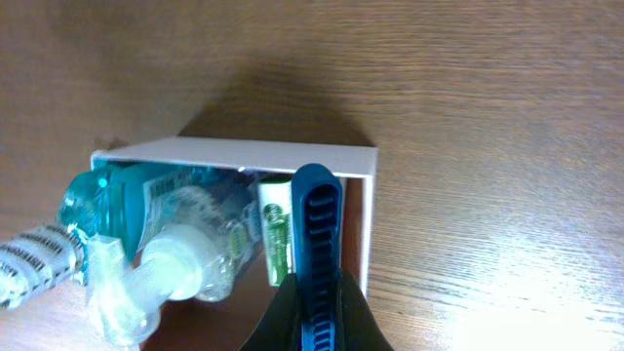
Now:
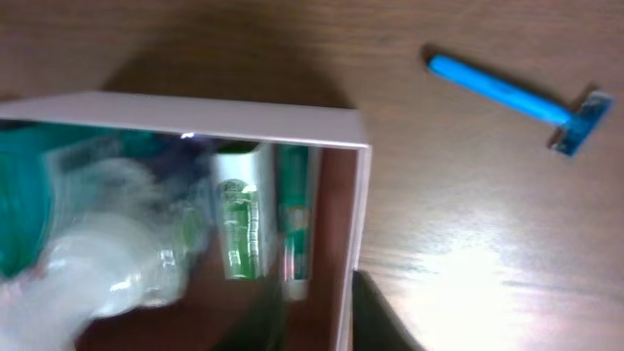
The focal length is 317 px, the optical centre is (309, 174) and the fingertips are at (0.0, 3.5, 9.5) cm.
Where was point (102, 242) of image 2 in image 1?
[178, 244]
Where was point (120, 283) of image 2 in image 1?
[189, 275]
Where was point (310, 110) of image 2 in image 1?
[336, 148]
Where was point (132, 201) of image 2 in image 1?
[198, 217]
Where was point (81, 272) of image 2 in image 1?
[164, 264]
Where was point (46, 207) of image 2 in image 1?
[142, 221]
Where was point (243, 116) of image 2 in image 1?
[281, 154]
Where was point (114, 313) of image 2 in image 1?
[183, 299]
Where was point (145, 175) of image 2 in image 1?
[208, 198]
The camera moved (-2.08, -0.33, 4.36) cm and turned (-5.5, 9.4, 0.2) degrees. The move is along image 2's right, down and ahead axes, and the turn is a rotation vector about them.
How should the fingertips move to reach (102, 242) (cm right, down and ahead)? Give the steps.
In image 1: (178, 244)
Lens distortion: small
With the camera's turn undone = (178, 244) rotated by (5.5, -9.4, -0.2) degrees = (115, 218)
Disparity in y = 218 - 242 = -24 px
Pixels from centre = 218 - 174 = 44 px
Depth = (focal length * move down - pixels from centre * move ahead) / disparity = (317 * (-0.33) - 44 * 4.36) / (-24) = (-104.61 - 191.84) / (-24) = -296.45 / (-24) = 12.4 cm
Right of the camera = (x - centre x) * depth / focal length = (102 - 309) * 12.4 / 317 = -8.1 cm
Down from the camera = (y - centre y) * depth / focal length = (242 - 174) * 12.4 / 317 = 2.7 cm
From the fingertips = (right, down, depth) - fingertips = (-8.1, 2.7, 12.4) - (0.0, 3.5, 9.5) = (-8.1, -0.8, 2.9) cm
Between the fingers? no
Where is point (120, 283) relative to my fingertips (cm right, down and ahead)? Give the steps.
In image 1: (189, 275)
Lens distortion: small
With the camera's turn undone = (189, 275) rotated by (5.5, -9.4, -0.2) degrees = (130, 249)
Disparity in y = 249 - 283 = -34 px
Pixels from centre = 249 - 174 = 75 px
Depth = (focal length * move down - pixels from centre * move ahead) / disparity = (317 * (-0.33) - 75 * 4.36) / (-34) = (-104.61 - 327) / (-34) = -431.61 / (-34) = 12.7 cm
Right of the camera = (x - centre x) * depth / focal length = (120 - 309) * 12.7 / 317 = -7.6 cm
Down from the camera = (y - centre y) * depth / focal length = (283 - 174) * 12.7 / 317 = 4.4 cm
From the fingertips = (right, down, depth) - fingertips = (-7.6, 4.4, 12.7) - (0.0, 3.5, 9.5) = (-7.6, 0.9, 3.2) cm
Between the fingers? no
